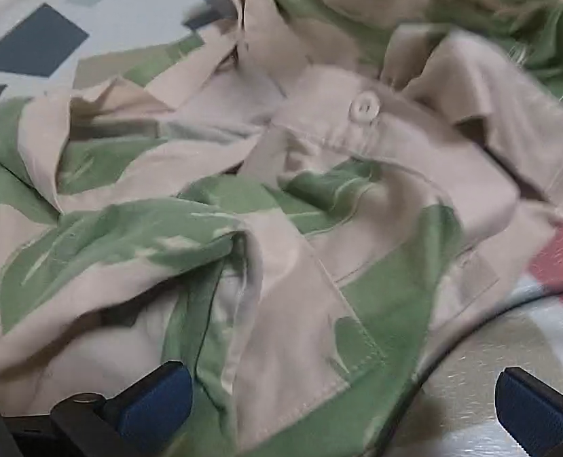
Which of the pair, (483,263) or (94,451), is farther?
(483,263)

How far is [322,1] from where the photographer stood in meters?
0.324

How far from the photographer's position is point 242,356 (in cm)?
16.1

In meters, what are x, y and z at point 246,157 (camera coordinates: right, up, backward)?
(-0.017, 0.035, -0.245)

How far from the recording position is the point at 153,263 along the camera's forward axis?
0.536ft

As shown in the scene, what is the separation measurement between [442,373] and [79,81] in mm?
303

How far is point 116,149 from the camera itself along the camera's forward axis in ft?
0.845

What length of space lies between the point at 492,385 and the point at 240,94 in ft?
0.698

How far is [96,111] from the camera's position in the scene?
10.67 inches

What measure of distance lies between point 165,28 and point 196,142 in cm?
15.6

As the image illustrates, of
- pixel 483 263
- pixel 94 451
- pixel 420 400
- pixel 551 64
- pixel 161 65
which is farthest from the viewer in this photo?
pixel 161 65

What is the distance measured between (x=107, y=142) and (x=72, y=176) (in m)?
0.028

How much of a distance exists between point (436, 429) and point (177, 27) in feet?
1.081

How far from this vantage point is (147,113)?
0.936 feet

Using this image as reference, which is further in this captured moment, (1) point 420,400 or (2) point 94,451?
(1) point 420,400

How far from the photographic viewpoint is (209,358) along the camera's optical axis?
6.26 inches

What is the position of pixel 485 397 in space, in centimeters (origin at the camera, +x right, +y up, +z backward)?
(7.6, -6.4, -17.2)

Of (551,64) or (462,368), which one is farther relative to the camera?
(551,64)

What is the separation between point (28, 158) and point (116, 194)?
2.05 inches

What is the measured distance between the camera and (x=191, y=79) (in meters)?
0.308

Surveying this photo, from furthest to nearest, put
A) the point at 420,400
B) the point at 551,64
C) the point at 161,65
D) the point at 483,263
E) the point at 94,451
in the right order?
the point at 161,65, the point at 551,64, the point at 483,263, the point at 420,400, the point at 94,451

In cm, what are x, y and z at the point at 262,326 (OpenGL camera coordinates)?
(-0.7, -3.2, -16.4)

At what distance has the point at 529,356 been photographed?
0.589 ft
